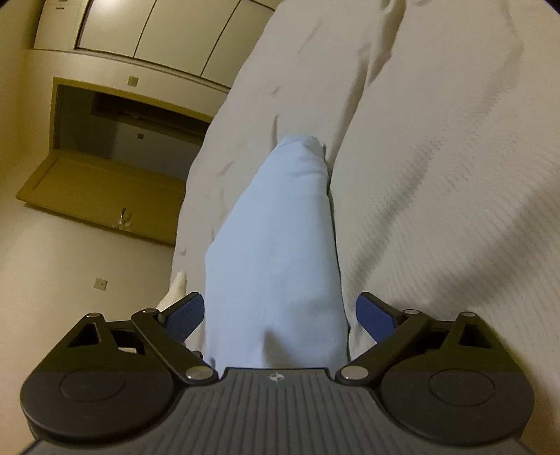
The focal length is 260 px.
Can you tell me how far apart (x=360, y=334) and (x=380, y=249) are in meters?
0.056

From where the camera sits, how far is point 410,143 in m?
0.159

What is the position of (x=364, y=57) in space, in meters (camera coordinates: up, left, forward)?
(0.201, -0.091, 0.227)

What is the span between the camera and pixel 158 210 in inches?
74.33

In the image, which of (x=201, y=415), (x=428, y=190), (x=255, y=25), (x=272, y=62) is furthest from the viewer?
(x=255, y=25)

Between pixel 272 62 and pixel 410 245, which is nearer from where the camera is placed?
pixel 410 245

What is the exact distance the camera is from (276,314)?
18.2cm

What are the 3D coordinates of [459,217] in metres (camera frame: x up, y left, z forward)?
(0.011, -0.095, 0.117)

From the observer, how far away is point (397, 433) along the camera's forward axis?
3.6 centimetres

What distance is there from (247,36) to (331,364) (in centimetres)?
196.0

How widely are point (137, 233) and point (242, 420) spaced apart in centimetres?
200.0

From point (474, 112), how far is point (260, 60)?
718 millimetres

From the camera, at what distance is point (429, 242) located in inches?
5.15

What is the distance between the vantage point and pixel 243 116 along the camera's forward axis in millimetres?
607

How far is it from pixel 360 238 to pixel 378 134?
88 mm

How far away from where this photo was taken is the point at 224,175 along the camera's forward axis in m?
0.596

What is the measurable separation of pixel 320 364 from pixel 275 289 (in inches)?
2.61

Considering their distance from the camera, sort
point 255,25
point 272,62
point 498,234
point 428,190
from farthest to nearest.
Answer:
1. point 255,25
2. point 272,62
3. point 428,190
4. point 498,234

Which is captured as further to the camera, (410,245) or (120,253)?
(120,253)

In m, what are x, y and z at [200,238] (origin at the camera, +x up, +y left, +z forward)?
(0.001, 0.202, 0.622)

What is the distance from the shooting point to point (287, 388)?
0.052m

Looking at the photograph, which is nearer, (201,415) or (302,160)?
(201,415)

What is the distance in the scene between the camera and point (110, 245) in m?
1.633
